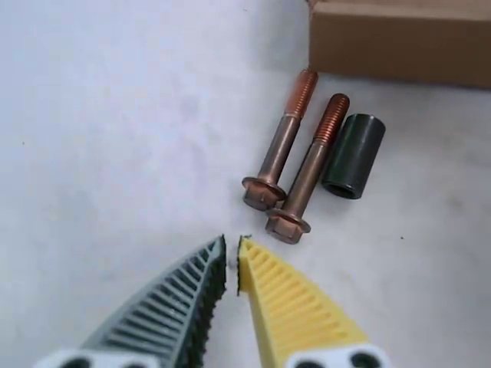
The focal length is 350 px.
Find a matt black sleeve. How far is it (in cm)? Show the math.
Location: (353, 156)
Opposite edges: (337, 196), (368, 114)
Size in pixels = √((368 - 337)² + (196 - 114)²) = 88 px
Real size ≈ 3.8 cm
Distance from the camera = focal length × real size / size in pixels = 350 × 3.8 / 88 = 15.1 cm
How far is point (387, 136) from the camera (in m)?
0.163
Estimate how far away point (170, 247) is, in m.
0.165
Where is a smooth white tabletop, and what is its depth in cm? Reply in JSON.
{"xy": [116, 115], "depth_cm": 19.3}
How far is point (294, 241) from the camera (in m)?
0.147
